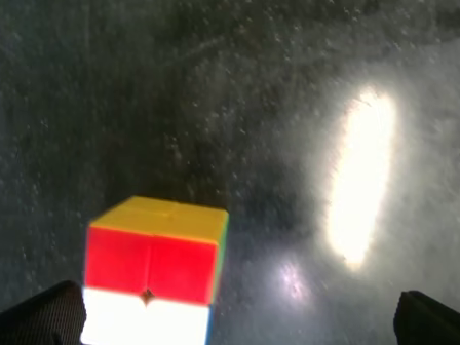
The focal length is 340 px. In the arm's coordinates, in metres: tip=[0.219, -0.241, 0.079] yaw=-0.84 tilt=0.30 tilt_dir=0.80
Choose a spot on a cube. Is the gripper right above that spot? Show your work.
Cube: pixel (155, 277)
Where the gripper would land: (249, 216)
Gap right in the picture ≈ -0.035 m
Gap up in the picture ≈ -0.010 m
Picture right, in the arm's axes = (cos(yaw), sin(yaw)) = (cos(-0.84), sin(-0.84)) = (0.667, -0.745)
Picture up, in the arm's axes = (-sin(yaw), cos(yaw)) = (0.745, 0.667)
Move = gap right * picture right + gap up * picture up = -0.035 * (0.667, -0.745) + (-0.010) * (0.745, 0.667) = (-0.031, 0.019) m
New position = tip + move = (0.219, -0.241) + (-0.031, 0.019) = (0.188, -0.222) m
Length of the move = sqrt((-0.031)^2 + 0.019^2) = 0.036 m
Lined up (within 0.02 m)? 0.036 >= 0.02, so no
